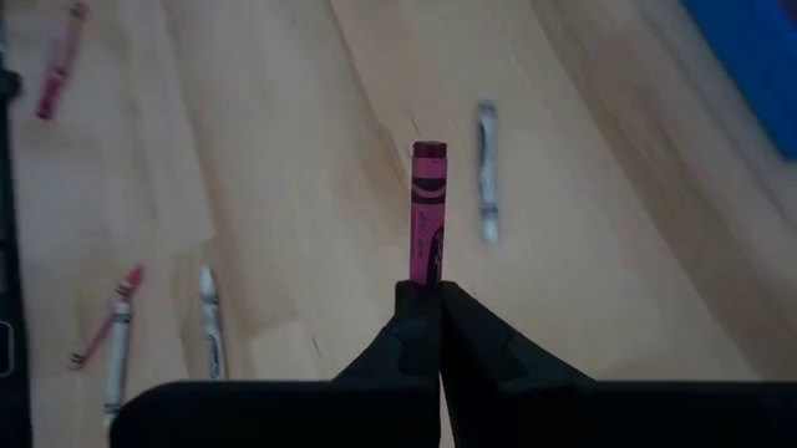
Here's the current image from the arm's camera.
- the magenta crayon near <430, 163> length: 35 millimeters
